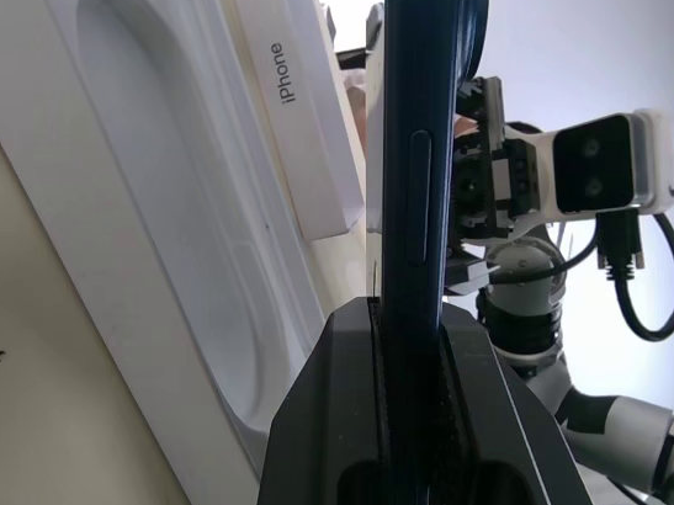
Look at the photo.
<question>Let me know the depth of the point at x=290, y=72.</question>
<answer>0.34 m</answer>
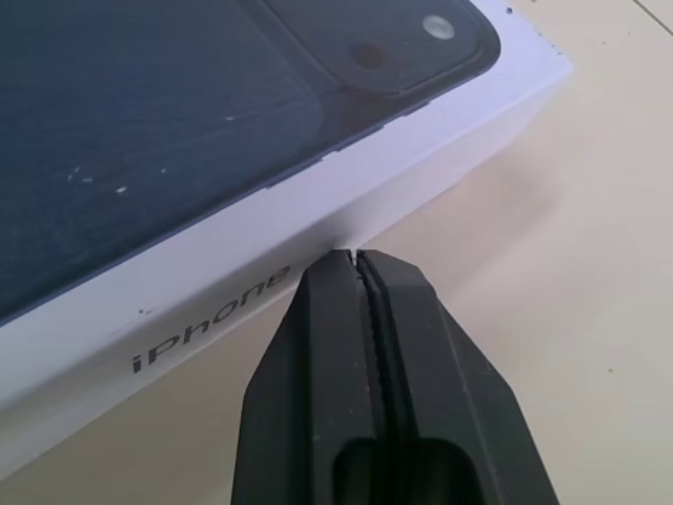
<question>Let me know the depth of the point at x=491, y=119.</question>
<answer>0.10 m</answer>
